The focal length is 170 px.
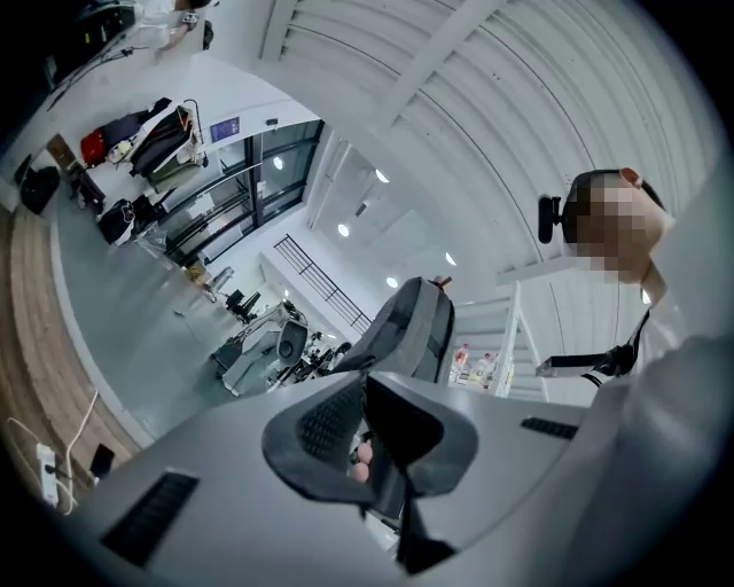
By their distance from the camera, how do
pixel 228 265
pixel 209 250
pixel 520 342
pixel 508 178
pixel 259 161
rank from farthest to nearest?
pixel 228 265 > pixel 209 250 > pixel 259 161 > pixel 508 178 > pixel 520 342

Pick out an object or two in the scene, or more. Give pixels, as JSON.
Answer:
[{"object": "backpack", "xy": [415, 330]}]

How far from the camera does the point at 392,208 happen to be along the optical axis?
15.150ft

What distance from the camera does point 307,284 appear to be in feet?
20.809

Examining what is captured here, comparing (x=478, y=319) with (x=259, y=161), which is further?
(x=259, y=161)

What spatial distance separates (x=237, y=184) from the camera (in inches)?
116.26

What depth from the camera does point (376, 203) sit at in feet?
15.780

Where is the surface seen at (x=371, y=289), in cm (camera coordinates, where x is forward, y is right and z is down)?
(756.8, 16.8, -5.4)

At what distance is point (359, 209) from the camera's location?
5.103m

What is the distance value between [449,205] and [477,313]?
1.149 meters

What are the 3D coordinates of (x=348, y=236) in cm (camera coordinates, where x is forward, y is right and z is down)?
(654.1, -74.3, -210.5)

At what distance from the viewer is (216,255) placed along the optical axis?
4.184 metres

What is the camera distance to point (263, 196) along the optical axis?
13.386ft

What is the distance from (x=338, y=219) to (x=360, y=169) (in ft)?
7.297

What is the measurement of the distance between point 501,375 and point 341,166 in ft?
18.470

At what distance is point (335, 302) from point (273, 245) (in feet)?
10.611

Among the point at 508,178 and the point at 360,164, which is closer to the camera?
the point at 508,178

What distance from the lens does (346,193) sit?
5055mm
